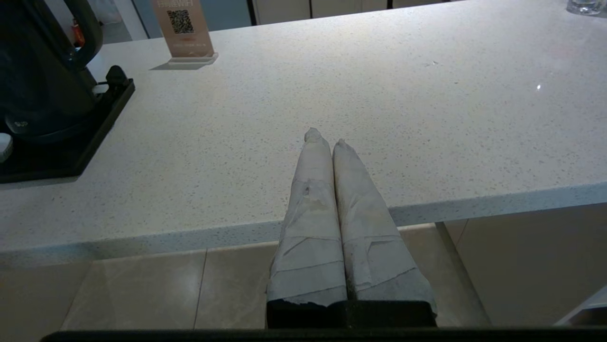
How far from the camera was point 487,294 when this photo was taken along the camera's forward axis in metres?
0.954

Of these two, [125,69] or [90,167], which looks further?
[125,69]

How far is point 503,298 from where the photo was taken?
862 mm

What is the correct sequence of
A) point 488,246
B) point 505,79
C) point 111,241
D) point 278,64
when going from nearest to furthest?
1. point 111,241
2. point 505,79
3. point 278,64
4. point 488,246

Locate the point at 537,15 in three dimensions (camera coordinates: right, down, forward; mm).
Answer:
(482, -329, 631)

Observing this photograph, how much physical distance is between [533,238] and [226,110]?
2.420ft

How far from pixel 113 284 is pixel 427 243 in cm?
131.4

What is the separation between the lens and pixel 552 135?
0.378 m

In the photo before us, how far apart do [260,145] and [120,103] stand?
28.0 cm

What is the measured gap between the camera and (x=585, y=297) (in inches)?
22.71

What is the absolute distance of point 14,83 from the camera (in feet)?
1.293

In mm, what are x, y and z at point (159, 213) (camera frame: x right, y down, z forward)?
(-166, 45, 343)

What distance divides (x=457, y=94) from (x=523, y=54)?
0.186m

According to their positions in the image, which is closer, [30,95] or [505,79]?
[30,95]

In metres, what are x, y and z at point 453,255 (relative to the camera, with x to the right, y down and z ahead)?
(0.579, 0.321, 1.200)

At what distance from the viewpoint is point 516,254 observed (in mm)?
784

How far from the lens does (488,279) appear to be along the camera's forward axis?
3.076 feet

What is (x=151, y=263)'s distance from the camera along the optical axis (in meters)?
1.309

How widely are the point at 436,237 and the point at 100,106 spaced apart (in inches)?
48.41

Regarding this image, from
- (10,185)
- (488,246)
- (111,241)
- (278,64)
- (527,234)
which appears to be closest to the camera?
(111,241)

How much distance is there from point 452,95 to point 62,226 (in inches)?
21.14

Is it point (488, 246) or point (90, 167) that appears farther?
point (488, 246)

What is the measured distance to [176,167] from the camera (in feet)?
1.299
